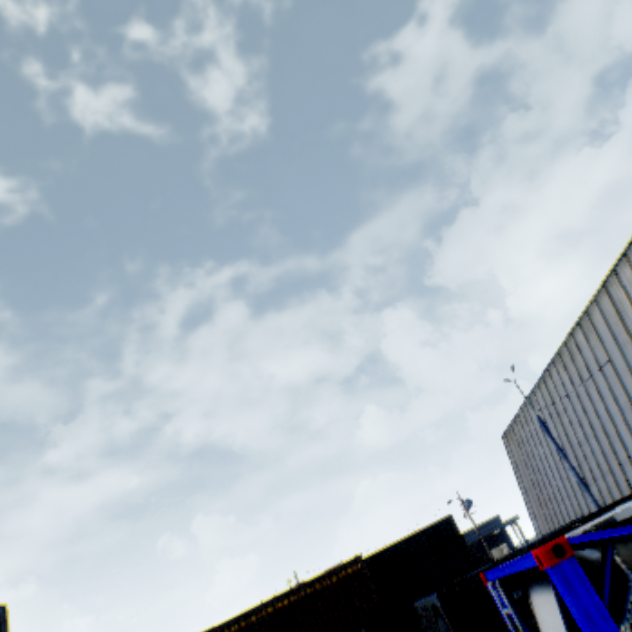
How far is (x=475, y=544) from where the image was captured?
74.6 metres

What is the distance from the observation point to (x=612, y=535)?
14.6ft

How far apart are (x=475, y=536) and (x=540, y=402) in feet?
110

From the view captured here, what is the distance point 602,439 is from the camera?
1330 inches

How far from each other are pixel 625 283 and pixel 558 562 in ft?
86.0

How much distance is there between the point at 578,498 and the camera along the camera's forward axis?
39.7m

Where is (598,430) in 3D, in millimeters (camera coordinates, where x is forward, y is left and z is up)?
(33959, -16052, -6261)

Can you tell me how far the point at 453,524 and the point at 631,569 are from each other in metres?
31.5

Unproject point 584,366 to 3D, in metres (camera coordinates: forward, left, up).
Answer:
(33.78, -15.30, -2.68)

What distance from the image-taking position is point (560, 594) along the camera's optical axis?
4.35m

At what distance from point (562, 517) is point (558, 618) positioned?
43056mm

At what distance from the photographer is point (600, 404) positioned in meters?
32.9

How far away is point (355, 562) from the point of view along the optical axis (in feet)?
103

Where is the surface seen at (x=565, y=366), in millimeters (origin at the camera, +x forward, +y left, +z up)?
(36337, -15355, -2885)

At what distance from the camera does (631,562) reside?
4.63 metres

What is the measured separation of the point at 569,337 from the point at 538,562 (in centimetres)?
3310

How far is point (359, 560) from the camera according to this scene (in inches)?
1234
